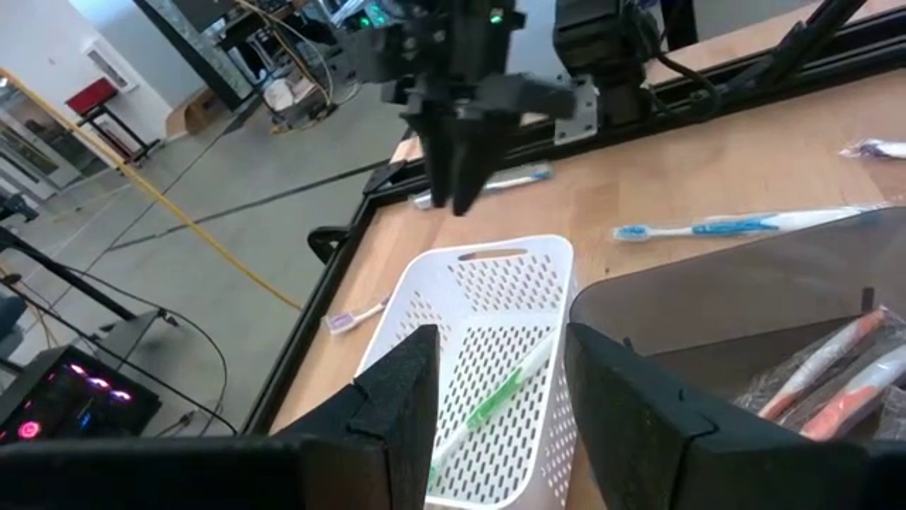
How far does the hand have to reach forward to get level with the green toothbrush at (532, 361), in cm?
~20.4 cm.
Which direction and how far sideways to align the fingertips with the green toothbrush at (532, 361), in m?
Right 0.047 m.
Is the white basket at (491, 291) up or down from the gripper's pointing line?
Down.
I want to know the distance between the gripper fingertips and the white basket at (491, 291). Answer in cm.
~28.7 cm.
